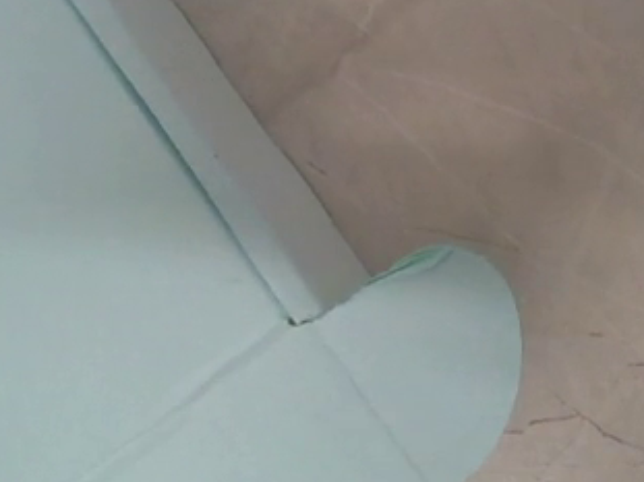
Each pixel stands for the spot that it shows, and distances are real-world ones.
distance from the point at (284, 398) to the point at (123, 193)? No need to be exact. Use a full sentence.
Answer: The estimated distance from the point at (123, 193) to the point at (284, 398) is 2 in.
Report the depth value at the point at (605, 317). No need to be exact. Use a full sentence.
Answer: The distance from the camera to the point at (605, 317) is 7 in.
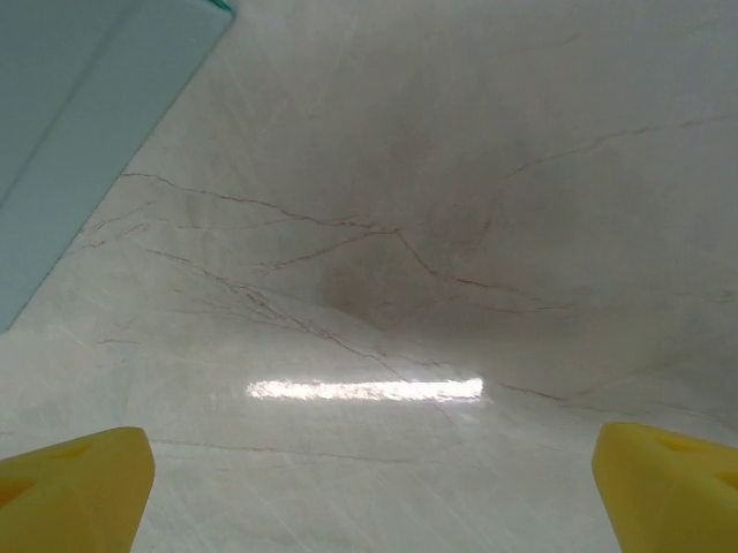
distance from the point at (499, 277) to the point at (123, 317)? No need to be exact. Use a full sentence.
Answer: The estimated distance from the point at (123, 317) to the point at (499, 277) is 5 in.
Report the depth value at the point at (317, 357). No need to be exact. Use a full sentence.
Answer: The distance from the camera to the point at (317, 357) is 5 in.
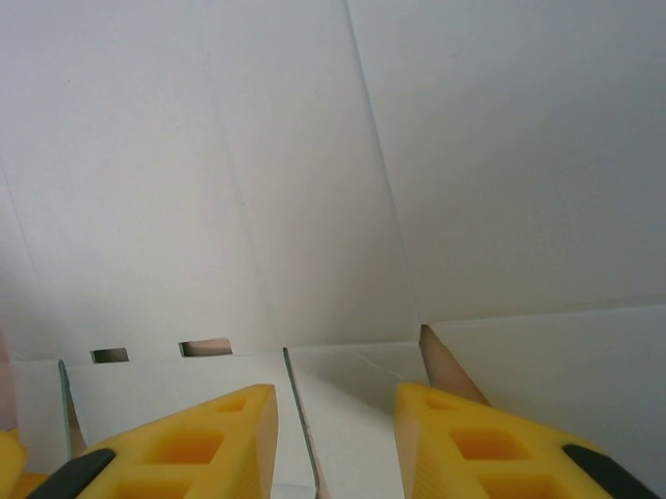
distance from the point at (515, 285) to the point at (66, 360)? No need to be exact. Use a full sentence.
Answer: The estimated distance from the point at (66, 360) to the point at (515, 285) is 7 in.
Report the depth value at the point at (515, 285). No need to be exact. Use a full sentence.
Answer: The distance from the camera to the point at (515, 285) is 3 in.
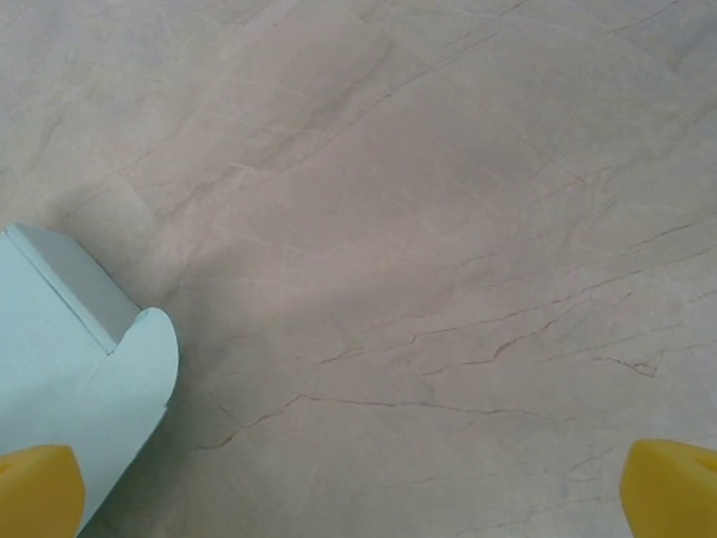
distance from the point at (272, 80) to the point at (577, 21)? No need to be exact. Use a full sentence.
Answer: The estimated distance from the point at (577, 21) to the point at (272, 80) is 6 in.
Report the depth value at the point at (577, 21). No need to be exact. Use a full sentence.
Answer: The distance from the camera to the point at (577, 21) is 9 in.
